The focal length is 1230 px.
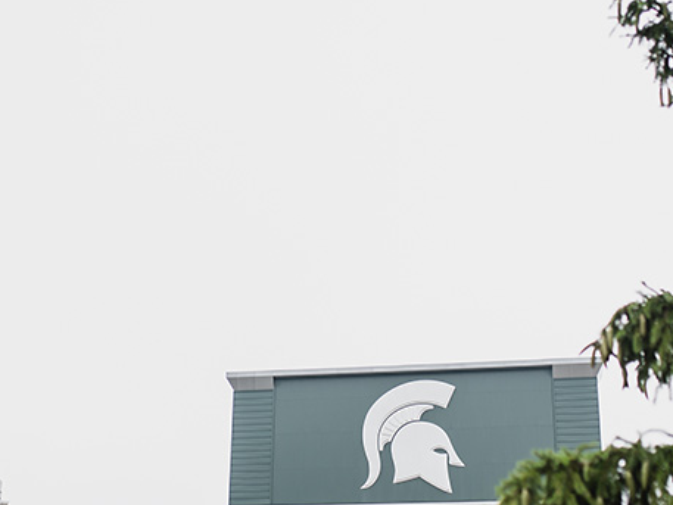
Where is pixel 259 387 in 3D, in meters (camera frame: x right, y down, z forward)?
(-2.65, 4.69, 42.39)

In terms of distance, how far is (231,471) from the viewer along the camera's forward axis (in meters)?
41.2

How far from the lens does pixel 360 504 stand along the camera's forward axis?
40059 mm

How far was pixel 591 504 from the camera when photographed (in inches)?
341

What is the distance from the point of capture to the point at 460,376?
41384 millimetres

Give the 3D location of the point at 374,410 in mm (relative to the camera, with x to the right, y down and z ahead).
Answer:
(1288, 5314, 41344)

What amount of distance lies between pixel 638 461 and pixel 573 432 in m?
32.3

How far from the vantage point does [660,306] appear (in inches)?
395

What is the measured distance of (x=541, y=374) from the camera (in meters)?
41.2

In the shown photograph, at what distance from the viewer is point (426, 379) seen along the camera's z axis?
41510 mm

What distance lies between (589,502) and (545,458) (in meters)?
0.43

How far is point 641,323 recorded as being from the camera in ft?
32.6

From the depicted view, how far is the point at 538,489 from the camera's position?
8586 mm

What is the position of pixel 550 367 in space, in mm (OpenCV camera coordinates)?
(7127, 3842, 41152)
